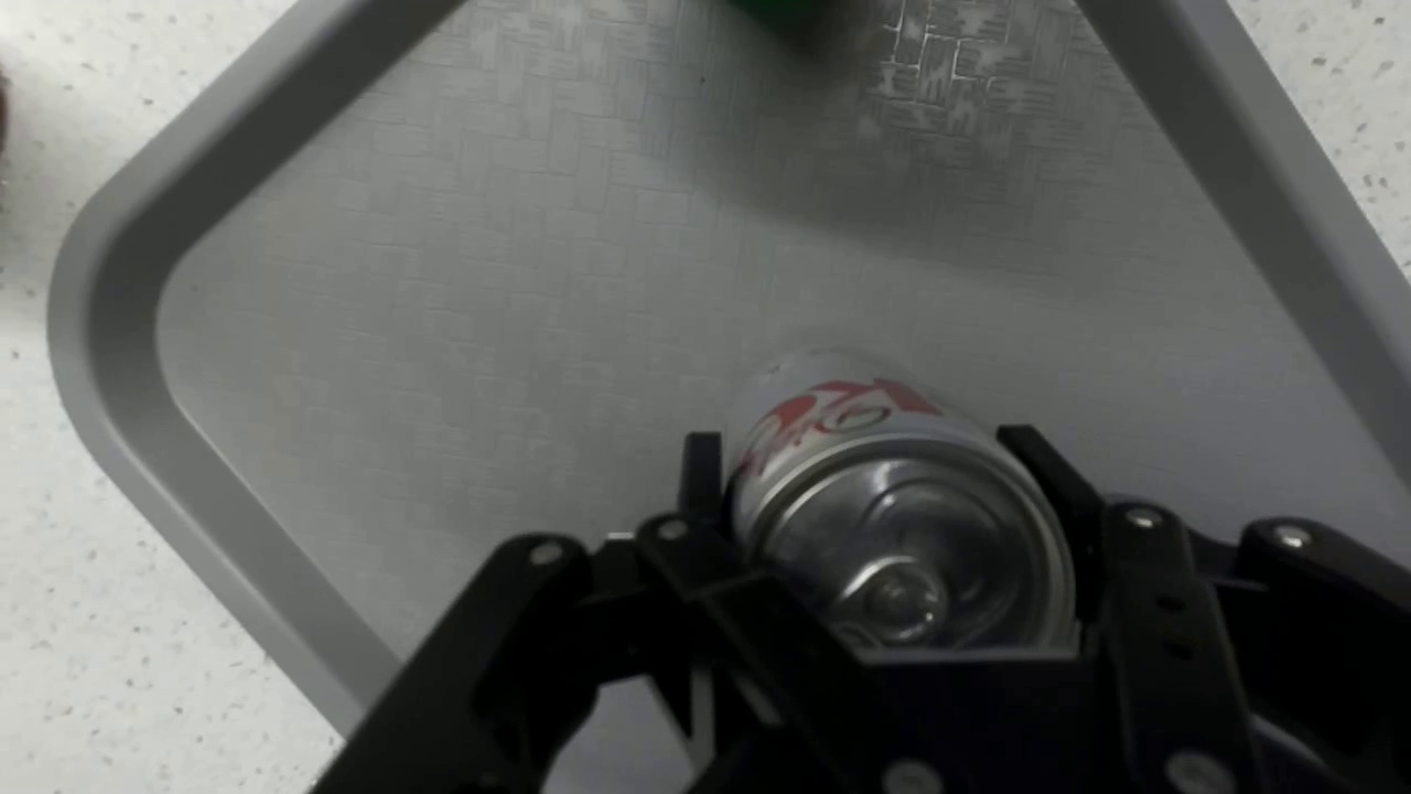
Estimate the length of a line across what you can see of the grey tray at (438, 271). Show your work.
Physical span ≈ 34.3 cm
Edges: (67, 405), (1352, 202)
Span in the image = √((1352 - 67)² + (405 - 202)²) = 1301 px
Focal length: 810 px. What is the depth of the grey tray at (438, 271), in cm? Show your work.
Depth = focal length · physical span / span in the image = 810 · 34.3 / 1301 = 21.4 cm
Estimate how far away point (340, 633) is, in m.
0.240
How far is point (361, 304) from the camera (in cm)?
23.3
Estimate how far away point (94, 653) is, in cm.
25.7
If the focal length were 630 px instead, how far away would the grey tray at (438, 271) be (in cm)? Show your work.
Depth = focal length · physical span / span in the image = 630 · 34.3 / 1301 = 16.6 cm
